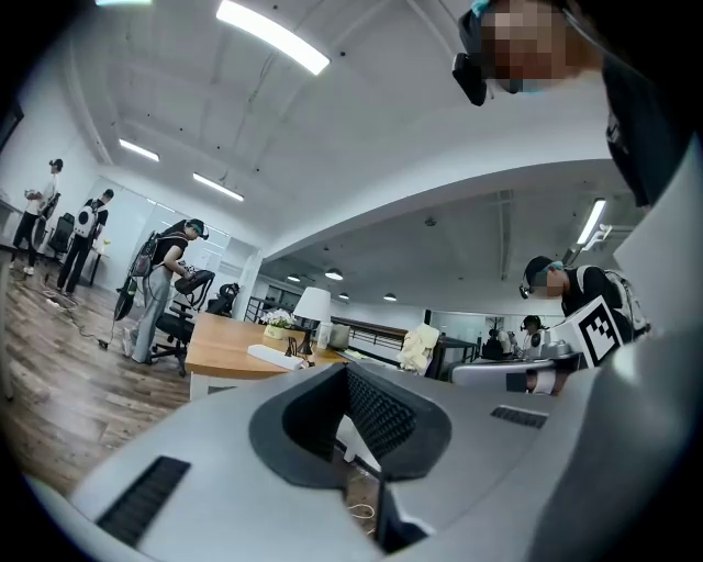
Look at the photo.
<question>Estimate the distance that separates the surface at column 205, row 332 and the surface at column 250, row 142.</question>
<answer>12.3 ft</answer>
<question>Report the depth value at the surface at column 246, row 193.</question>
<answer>12.4 ft</answer>
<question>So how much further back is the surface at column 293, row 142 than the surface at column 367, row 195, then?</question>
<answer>1.7 ft</answer>
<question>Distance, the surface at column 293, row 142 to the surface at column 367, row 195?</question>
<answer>6.5 ft</answer>
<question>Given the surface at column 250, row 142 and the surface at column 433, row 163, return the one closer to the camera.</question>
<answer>The surface at column 433, row 163</answer>
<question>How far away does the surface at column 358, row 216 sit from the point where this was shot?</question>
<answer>6.2 ft</answer>
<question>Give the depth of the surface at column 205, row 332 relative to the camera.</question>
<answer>2.1 ft</answer>
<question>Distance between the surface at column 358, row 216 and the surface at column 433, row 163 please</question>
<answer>3.3 ft</answer>
